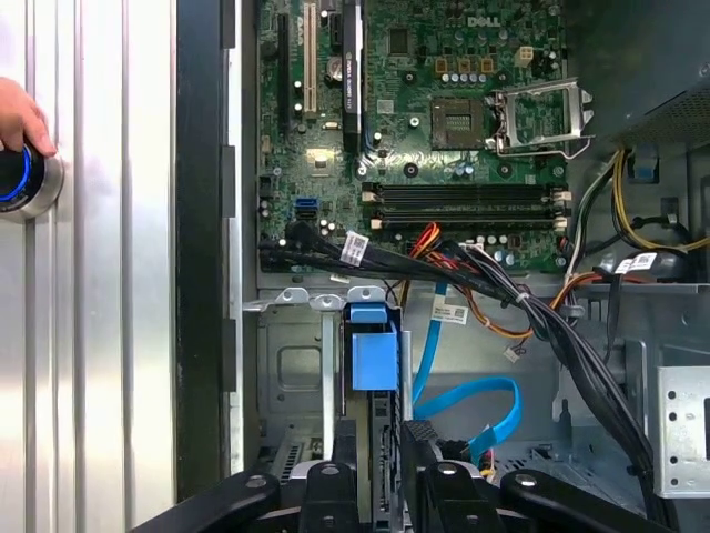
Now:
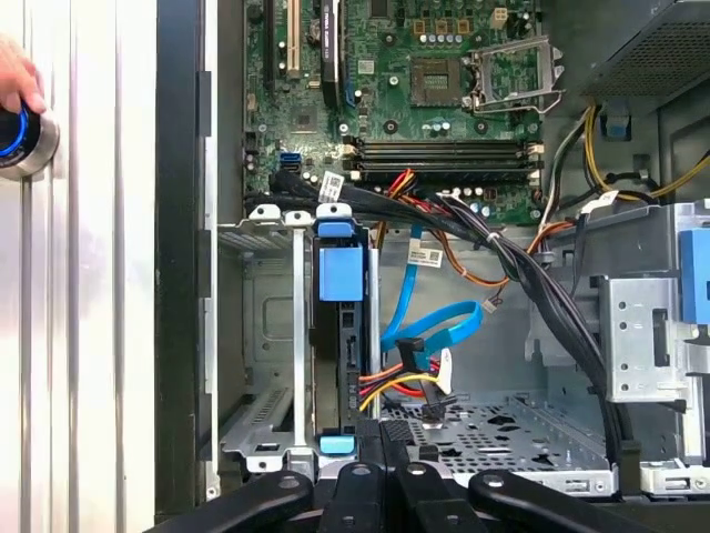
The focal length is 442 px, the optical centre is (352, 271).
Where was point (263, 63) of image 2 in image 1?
[277, 102]
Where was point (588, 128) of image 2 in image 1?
[617, 173]
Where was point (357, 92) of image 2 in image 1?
[377, 135]
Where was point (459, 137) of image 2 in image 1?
[482, 180]
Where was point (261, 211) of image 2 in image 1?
[288, 295]
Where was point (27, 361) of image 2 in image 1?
[31, 411]
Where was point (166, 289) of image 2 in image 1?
[189, 385]
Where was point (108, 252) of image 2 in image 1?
[115, 298]
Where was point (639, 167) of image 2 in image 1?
[667, 211]
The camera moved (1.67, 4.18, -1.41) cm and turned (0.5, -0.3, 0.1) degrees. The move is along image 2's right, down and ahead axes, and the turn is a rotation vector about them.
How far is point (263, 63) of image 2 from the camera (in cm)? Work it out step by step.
Same point in image 1: (277, 102)
Lens distortion: small
Corrected for the turn = (277, 102) rotated by (-0.5, 0.3, -0.1) degrees = (279, 107)
Parallax in y = 107 − 63 = 44 px
Pixels from centre = 107 − 271 = -164 px
Depth = (focal length × move down − pixels from centre × move ahead) / parallax = (442 × 4.18 − (-164) × (-1.41)) / 44 = (1847.56 − 231.24) / 44 = 1616.32 / 44 = 36.7 cm
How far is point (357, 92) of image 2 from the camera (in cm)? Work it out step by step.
Same point in image 1: (377, 135)
Lens distortion: small
Corrected for the turn = (377, 135) rotated by (-0.5, 0.3, -0.1) degrees = (379, 139)
Parallax in y = 139 − 92 = 47 px
Pixels from centre = 139 − 271 = -132 px
Depth = (focal length × move down − pixels from centre × move ahead) / parallax = (442 × 4.18 − (-132) × (-1.41)) / 47 = (1847.56 − 186.12) / 47 = 1661.44 / 47 = 35.3 cm
